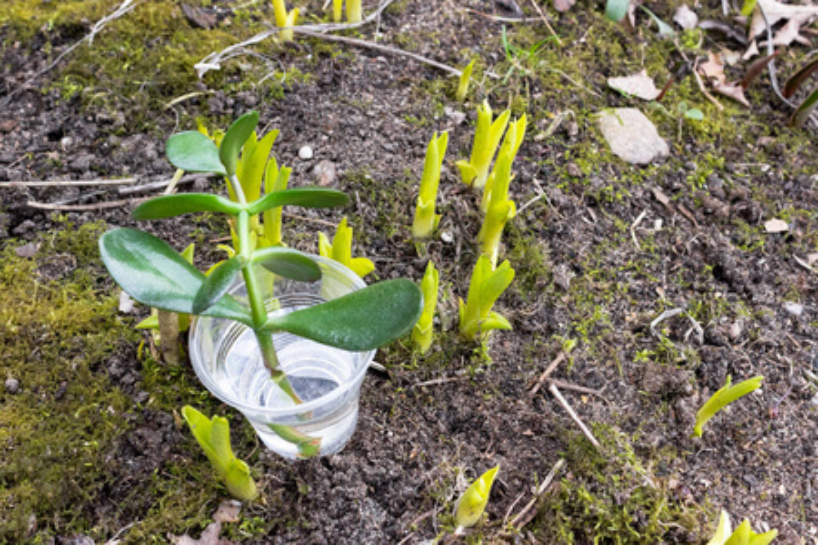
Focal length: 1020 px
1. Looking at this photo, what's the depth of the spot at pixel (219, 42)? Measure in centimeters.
About 60.6 centimeters.
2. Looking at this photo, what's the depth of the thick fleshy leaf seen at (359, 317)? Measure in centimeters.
About 37.5 centimeters.
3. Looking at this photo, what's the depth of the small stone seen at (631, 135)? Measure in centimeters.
About 61.0 centimeters.
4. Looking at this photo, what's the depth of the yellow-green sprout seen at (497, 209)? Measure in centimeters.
About 49.5 centimeters.
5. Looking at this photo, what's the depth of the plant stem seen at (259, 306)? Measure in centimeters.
About 38.6 centimeters.
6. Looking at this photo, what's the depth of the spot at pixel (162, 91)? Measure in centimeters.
About 58.5 centimeters.
